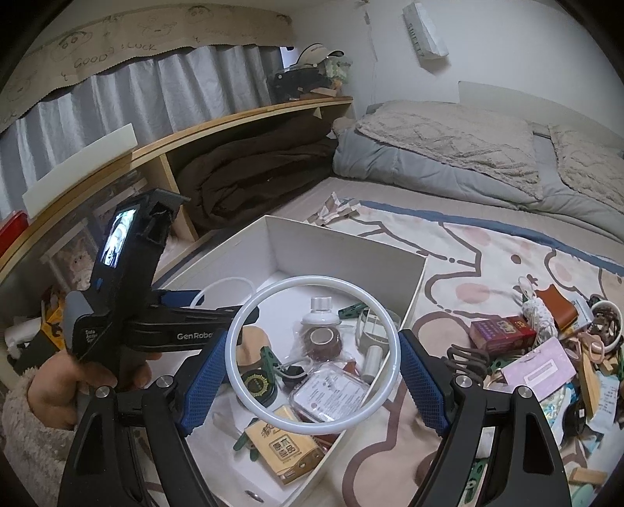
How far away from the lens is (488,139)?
573mm

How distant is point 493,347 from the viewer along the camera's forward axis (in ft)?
0.717

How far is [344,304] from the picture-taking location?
366 mm

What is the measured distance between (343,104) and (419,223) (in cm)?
92.7

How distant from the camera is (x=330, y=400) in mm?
230

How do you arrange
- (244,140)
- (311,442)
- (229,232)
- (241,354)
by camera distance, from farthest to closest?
(229,232) > (244,140) > (241,354) > (311,442)

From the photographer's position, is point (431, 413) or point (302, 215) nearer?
point (431, 413)

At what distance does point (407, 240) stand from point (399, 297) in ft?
0.674

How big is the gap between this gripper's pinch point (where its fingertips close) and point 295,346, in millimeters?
201

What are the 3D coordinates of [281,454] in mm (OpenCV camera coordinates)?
(-31, 177, 177)

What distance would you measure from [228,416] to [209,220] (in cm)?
42.6

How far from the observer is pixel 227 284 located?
1.167ft

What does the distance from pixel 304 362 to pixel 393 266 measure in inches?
6.39

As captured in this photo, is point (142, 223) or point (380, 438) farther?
point (380, 438)

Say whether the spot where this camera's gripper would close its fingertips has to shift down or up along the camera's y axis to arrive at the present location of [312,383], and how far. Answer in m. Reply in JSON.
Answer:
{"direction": "down", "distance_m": 0.091}

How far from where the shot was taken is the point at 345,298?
14.82 inches

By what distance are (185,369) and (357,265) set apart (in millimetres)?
278

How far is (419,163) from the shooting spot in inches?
26.38

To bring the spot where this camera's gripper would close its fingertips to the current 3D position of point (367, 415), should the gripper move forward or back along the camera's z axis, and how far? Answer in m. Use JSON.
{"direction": "back", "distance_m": 0.043}

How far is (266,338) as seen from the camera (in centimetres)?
31.3

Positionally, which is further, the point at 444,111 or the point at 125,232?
the point at 444,111

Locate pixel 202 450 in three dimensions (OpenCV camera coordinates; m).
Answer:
(-0.132, 0.215, 0.202)

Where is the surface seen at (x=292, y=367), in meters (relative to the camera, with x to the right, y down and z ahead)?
(-0.025, 0.115, 0.262)

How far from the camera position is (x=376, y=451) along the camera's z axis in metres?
0.191

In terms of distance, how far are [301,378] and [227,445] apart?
12.6 centimetres

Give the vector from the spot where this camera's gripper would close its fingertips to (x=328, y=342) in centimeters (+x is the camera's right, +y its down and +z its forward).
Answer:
(1.7, 5.3, 15.6)

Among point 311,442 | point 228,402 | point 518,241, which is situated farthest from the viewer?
point 518,241
